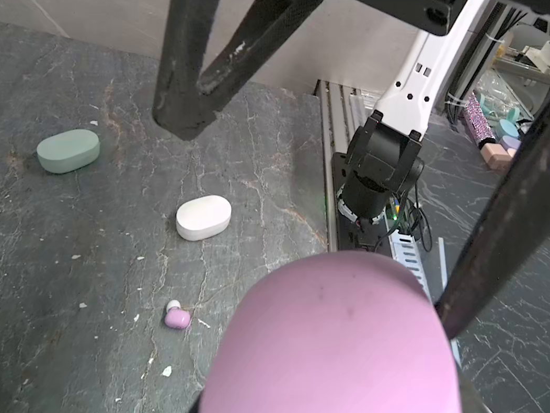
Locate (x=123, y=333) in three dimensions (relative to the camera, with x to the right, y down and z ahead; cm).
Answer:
(-12.9, 10.1, 36.3)

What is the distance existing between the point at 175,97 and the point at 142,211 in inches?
14.41

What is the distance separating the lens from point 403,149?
36.2 cm

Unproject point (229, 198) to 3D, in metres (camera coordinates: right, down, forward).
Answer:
(-0.054, -0.014, 0.477)

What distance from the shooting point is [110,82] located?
574 mm

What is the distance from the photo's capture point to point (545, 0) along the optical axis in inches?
2.91

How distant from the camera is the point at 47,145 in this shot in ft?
1.469

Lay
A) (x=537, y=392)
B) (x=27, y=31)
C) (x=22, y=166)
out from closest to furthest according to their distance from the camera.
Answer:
(x=537, y=392) → (x=22, y=166) → (x=27, y=31)

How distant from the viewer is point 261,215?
1.536 feet

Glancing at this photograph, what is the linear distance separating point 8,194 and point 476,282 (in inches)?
18.98

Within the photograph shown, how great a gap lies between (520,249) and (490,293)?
1.1cm

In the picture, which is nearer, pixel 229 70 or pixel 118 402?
pixel 229 70

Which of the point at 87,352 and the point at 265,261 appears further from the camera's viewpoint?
the point at 265,261

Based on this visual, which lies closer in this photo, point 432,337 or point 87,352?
point 432,337

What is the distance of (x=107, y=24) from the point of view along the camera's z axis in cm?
66.3

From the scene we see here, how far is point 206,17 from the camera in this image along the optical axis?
0.090 metres

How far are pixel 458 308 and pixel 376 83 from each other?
70.9cm

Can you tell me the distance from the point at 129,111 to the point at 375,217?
1.247 feet

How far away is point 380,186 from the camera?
43.2 cm

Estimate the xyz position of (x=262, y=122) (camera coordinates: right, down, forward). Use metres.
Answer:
(-0.017, -0.133, 0.585)

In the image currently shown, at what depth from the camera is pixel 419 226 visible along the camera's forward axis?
496 mm

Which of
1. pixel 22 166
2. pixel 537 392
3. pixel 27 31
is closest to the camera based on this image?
pixel 537 392

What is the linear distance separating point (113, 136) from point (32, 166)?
9.1 cm
